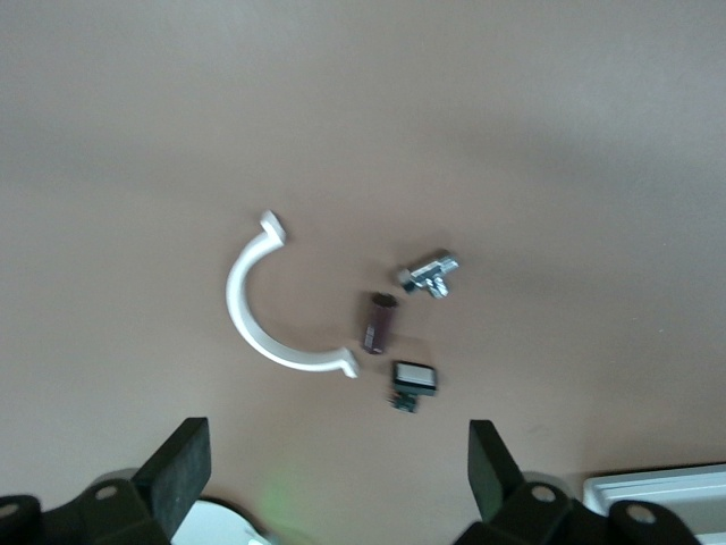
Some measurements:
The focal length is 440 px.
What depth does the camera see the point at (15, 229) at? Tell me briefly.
0.448 meters.
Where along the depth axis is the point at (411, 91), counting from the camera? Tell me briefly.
About 0.379 meters from the camera.
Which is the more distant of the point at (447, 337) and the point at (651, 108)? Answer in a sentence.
That's the point at (447, 337).
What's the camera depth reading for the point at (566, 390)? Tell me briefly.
About 0.517 meters.
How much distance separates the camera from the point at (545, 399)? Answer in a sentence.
It's 0.524 meters away.
